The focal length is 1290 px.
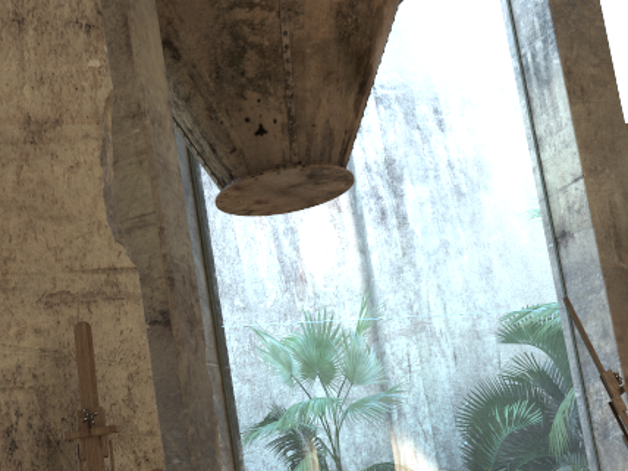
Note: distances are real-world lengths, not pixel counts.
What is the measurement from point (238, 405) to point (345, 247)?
7993 millimetres

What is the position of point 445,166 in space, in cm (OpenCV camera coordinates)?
(535, -275, 5574)

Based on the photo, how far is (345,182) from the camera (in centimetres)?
779

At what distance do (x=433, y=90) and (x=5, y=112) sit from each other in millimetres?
53591

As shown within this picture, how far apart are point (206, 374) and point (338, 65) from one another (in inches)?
99.8

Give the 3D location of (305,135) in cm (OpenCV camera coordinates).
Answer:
(-5, -55, 745)

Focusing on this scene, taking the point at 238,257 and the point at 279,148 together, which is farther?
the point at 238,257

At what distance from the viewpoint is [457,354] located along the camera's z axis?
5452cm

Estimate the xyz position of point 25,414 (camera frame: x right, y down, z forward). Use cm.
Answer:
(-81, 50, 354)

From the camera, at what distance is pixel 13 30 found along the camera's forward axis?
154 inches

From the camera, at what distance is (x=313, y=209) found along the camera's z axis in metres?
52.5

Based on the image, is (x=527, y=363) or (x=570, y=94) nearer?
(x=570, y=94)

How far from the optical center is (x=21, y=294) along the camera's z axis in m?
3.65

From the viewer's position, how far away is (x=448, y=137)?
187 ft

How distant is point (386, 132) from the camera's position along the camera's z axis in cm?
5605

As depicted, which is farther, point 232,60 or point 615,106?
point 615,106

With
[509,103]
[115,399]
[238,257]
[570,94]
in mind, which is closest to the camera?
[115,399]

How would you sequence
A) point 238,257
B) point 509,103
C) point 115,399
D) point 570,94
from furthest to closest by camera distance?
point 509,103 → point 238,257 → point 570,94 → point 115,399

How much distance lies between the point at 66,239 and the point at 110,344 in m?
0.33

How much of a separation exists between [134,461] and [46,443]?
266mm

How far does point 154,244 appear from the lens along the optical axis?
5.51 meters

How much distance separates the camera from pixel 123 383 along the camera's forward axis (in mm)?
3703

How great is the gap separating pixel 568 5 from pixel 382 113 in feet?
144
